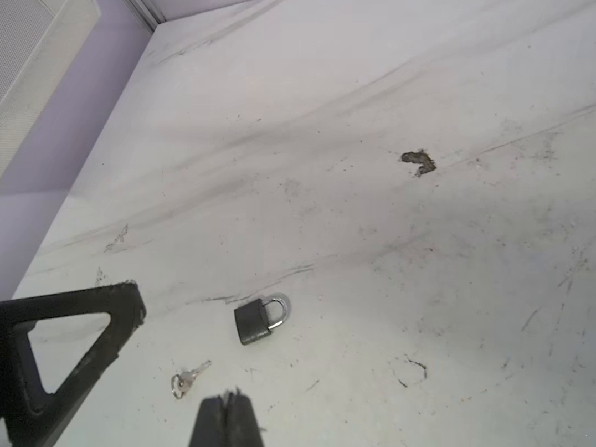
[request] is the spot at pixel column 93, row 296 further away than 6.5 cm from cam
Yes or no?
[reply] yes
[request] Find the depth of the spot at pixel column 34, row 10. Answer in a sentence.
[reply] From the viewpoint of this photo, the spot at pixel column 34, row 10 is 48.2 cm away.
[request] What depth would a depth sensor at the camera report for the spot at pixel column 428, row 379? Answer in a sentence.
[reply] The depth at the spot at pixel column 428, row 379 is 29.3 cm.
[request] Say the depth of the spot at pixel column 93, row 79. Answer in a sentence.
[reply] In camera coordinates, the spot at pixel column 93, row 79 has a depth of 61.4 cm.
[request] How far into the scene is the spot at pixel column 296, row 205, counting from the camera? Answer in a sentence.
[reply] The photo places the spot at pixel column 296, row 205 at a depth of 39.3 cm.
[request] Not the pixel distance, the real one: how far is the spot at pixel column 34, row 10 from the spot at pixel column 428, row 379? Answer in a sentence.
[reply] The Euclidean distance from the spot at pixel column 34, row 10 to the spot at pixel column 428, row 379 measures 65.9 cm.
